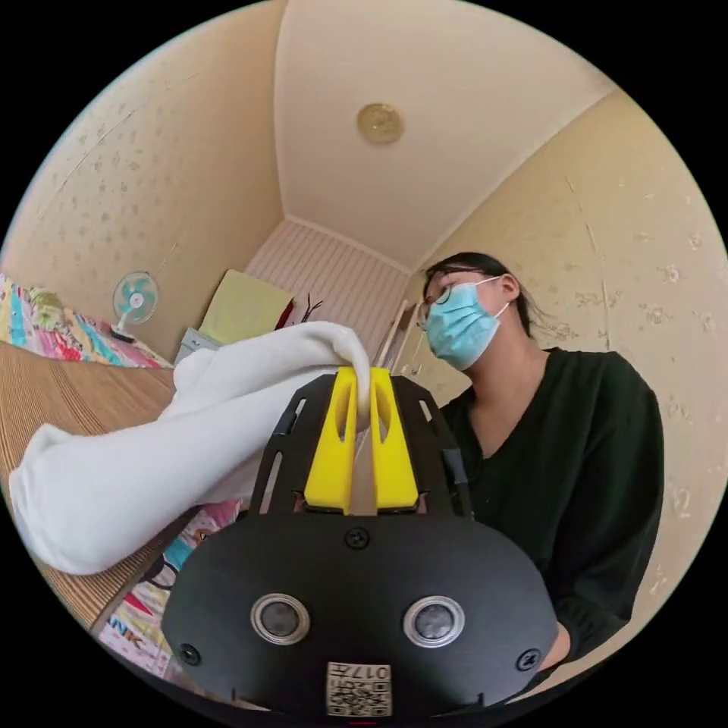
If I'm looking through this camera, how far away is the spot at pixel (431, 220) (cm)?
222.4 cm.
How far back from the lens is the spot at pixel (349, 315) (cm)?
322.6 cm.
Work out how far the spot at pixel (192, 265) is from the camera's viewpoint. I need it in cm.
174.9 cm.
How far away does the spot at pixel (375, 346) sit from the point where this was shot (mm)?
3272 mm.
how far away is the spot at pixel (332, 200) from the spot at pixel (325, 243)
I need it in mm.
807 mm.
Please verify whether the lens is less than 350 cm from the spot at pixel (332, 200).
Yes.
